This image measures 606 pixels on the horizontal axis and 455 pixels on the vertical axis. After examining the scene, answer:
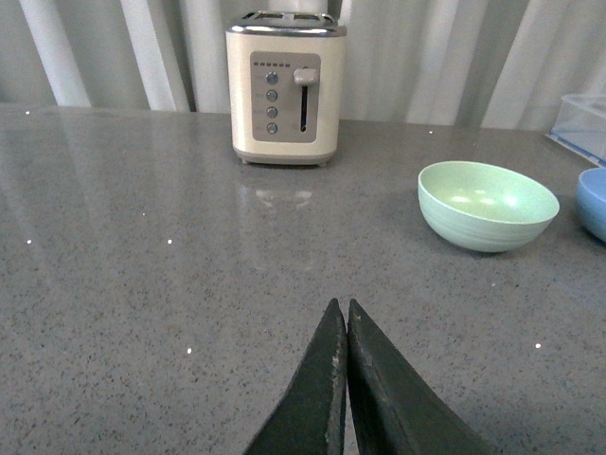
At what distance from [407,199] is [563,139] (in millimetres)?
430

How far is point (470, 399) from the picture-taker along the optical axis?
24.5 cm

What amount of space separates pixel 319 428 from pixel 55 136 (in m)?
0.719

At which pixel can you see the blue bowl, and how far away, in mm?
(593, 201), 395 mm

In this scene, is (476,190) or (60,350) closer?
(60,350)

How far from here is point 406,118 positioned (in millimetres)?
770

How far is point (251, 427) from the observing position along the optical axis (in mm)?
222

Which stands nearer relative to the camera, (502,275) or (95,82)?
(502,275)

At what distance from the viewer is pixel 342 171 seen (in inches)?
21.70

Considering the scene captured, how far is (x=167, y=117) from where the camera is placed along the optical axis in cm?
73.4

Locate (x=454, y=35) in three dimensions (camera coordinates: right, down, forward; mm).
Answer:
(269, -351, 666)

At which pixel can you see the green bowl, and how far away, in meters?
(489, 204), 0.445 meters

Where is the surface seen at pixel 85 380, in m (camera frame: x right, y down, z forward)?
(-0.142, 0.097, 0.246)

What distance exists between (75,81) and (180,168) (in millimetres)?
386

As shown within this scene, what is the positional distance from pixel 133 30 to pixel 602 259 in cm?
78.9

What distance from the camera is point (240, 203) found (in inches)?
18.15

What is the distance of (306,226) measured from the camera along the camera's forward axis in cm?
42.4

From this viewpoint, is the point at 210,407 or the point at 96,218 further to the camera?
the point at 96,218

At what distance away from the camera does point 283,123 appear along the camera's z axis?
503 millimetres
